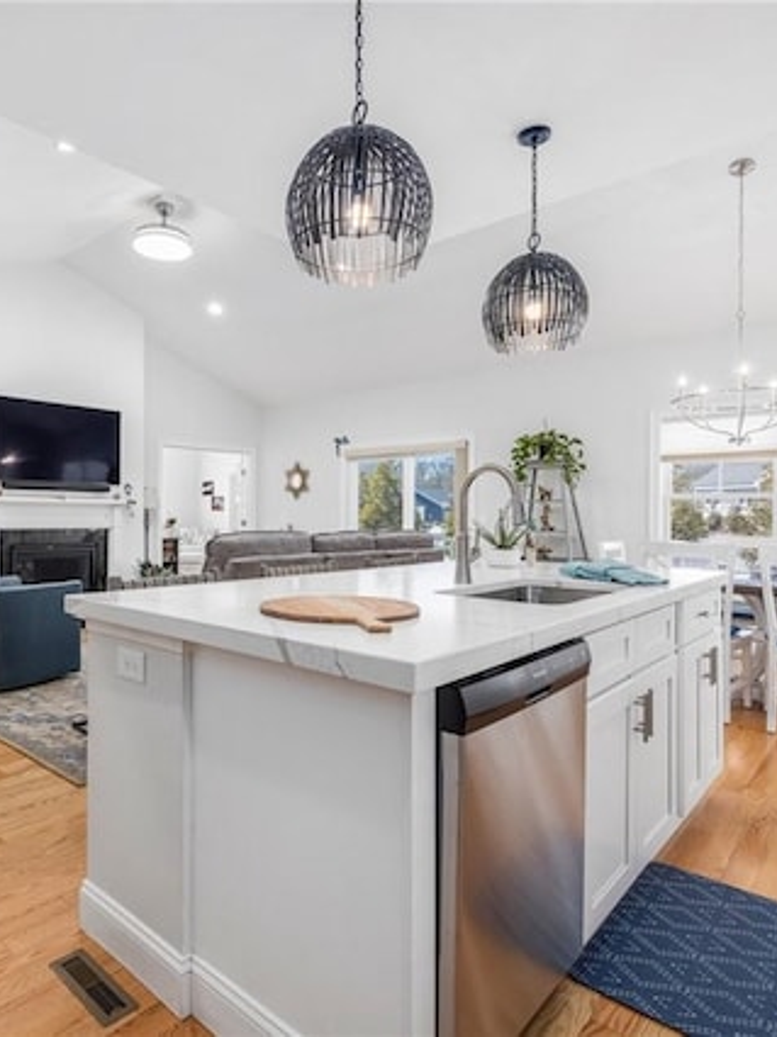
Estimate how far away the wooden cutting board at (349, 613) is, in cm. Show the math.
Edge pixels: (260, 604), (418, 618)
True size ≈ 35.5 cm
Size in the image = √((418 - 260)² + (618 - 604)²) = 159 px
Focal length ≈ 670 px
Distance from the camera = focal length × true size / size in the image = 670 × 35.5 / 159 = 149.6 cm
